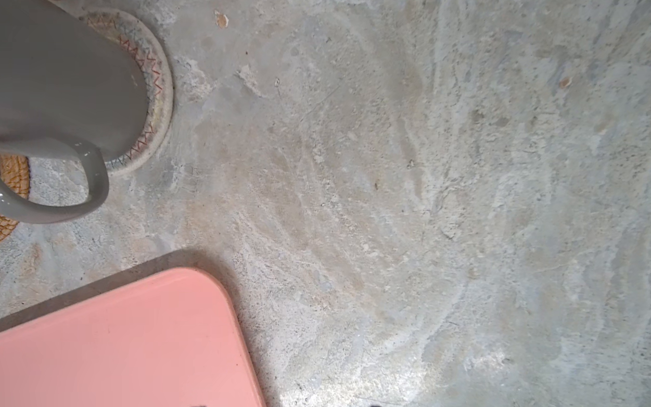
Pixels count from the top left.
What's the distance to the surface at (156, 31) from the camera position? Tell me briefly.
About 23.5 cm.

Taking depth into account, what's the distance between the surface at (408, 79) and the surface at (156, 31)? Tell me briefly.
Just about 17.0 cm.

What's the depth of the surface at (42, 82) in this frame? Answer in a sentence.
The surface at (42, 82) sits about 15.1 cm away.

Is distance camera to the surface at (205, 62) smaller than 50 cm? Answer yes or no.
yes

